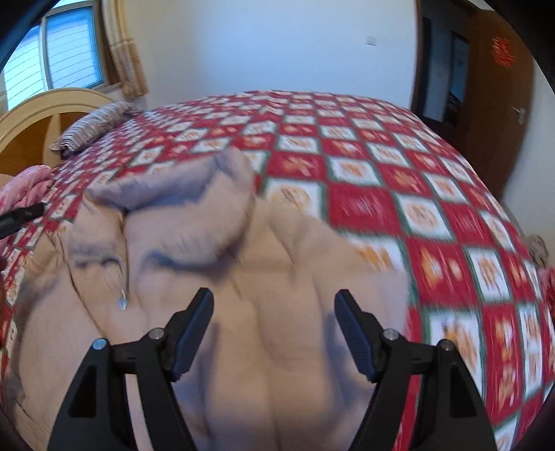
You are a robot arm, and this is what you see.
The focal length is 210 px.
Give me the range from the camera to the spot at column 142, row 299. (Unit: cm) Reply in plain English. In camera coordinates, the spot at column 142, row 299 has a depth of 16.5 centimeters.
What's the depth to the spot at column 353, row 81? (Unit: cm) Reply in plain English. The camera is separated from the spot at column 353, row 81 by 136.5 centimeters.
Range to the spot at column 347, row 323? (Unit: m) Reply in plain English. The range from the camera to the spot at column 347, row 323 is 0.094 meters.
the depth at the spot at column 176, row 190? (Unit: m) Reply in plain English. The z-distance from the camera to the spot at column 176, row 190 is 0.250 meters.
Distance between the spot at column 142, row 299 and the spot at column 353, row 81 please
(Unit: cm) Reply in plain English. The spot at column 142, row 299 and the spot at column 353, row 81 sit about 201.4 centimeters from each other.
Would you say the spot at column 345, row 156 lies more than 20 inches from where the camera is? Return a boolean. false
